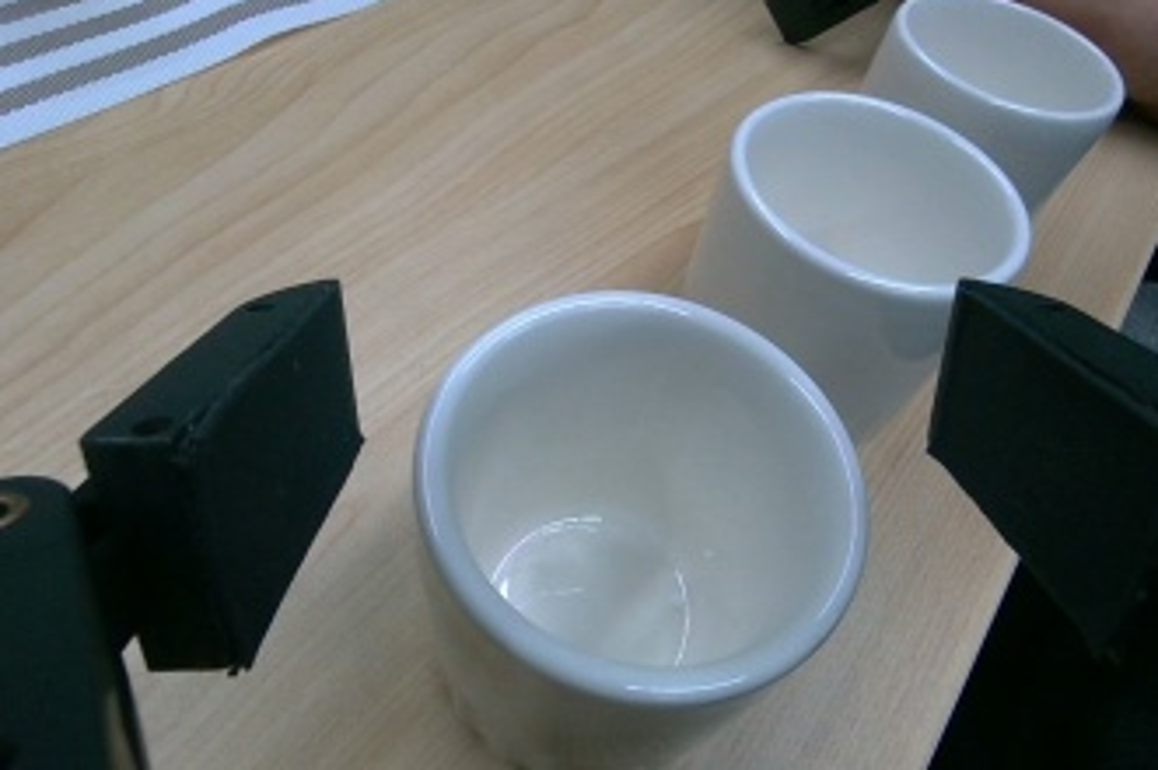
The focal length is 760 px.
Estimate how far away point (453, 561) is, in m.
0.099
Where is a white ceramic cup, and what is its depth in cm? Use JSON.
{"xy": [981, 61], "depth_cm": 22.0}
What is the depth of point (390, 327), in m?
0.200
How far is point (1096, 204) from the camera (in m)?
0.288
